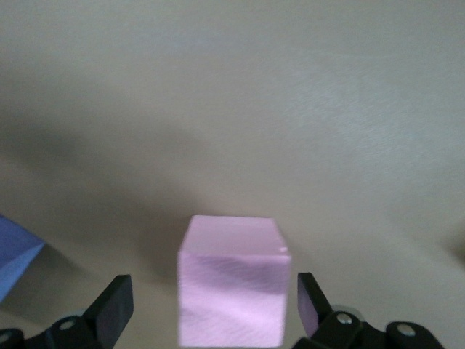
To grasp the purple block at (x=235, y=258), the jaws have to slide right.
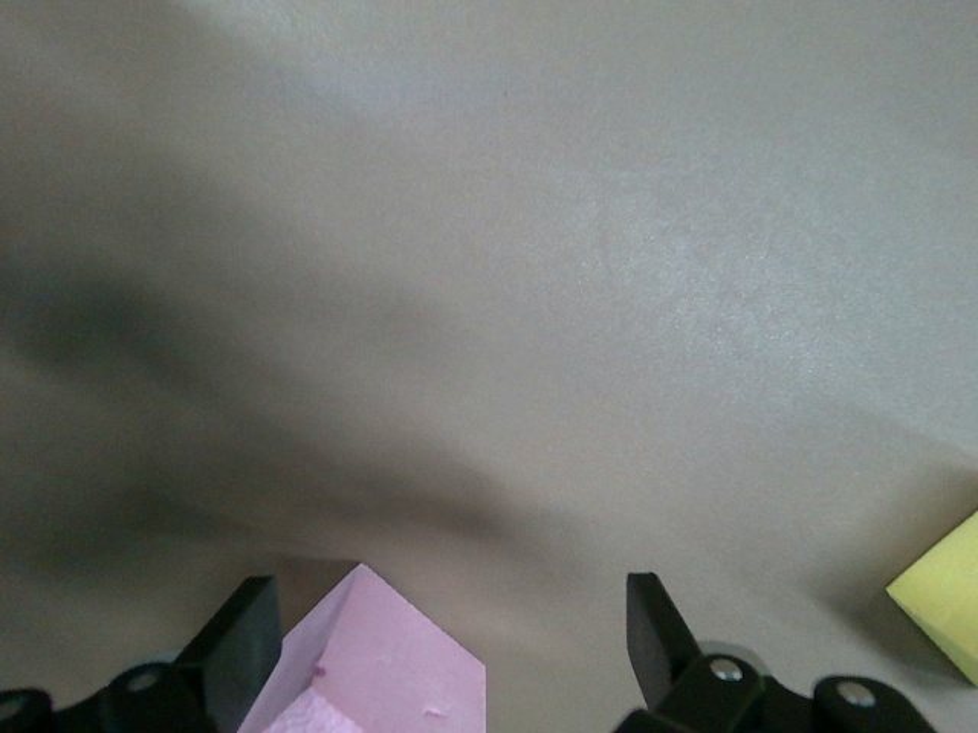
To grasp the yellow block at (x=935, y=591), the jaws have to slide right.
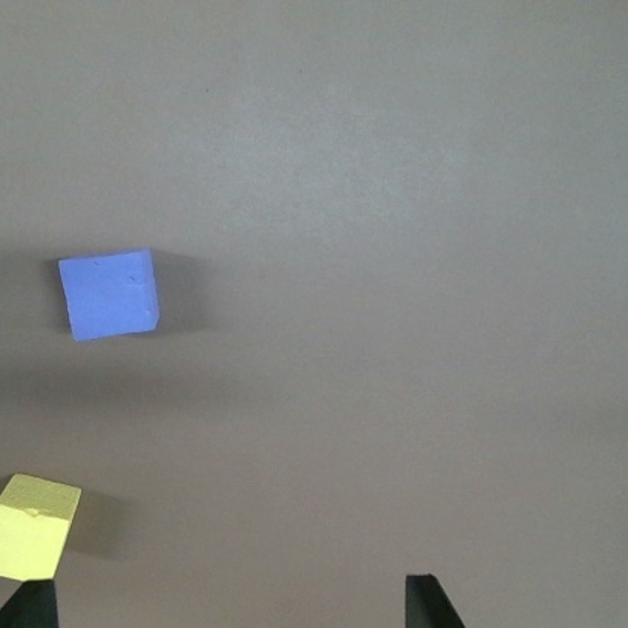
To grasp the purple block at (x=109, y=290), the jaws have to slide left.
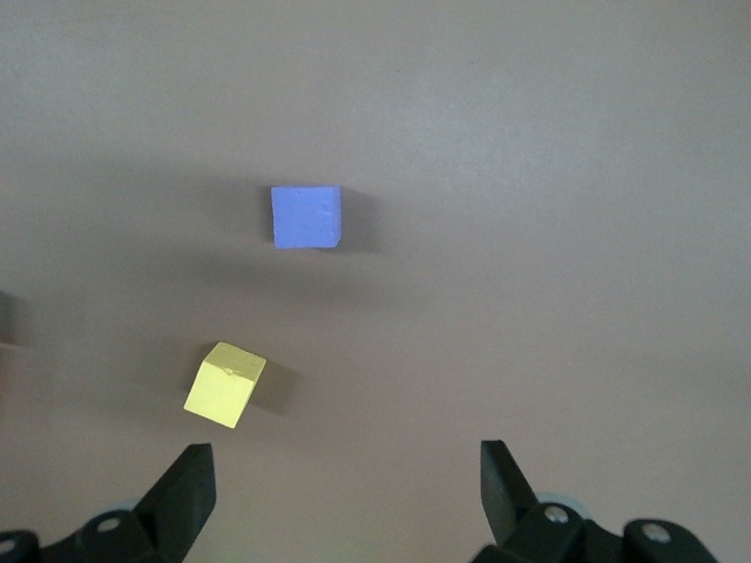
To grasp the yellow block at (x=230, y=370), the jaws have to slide left.
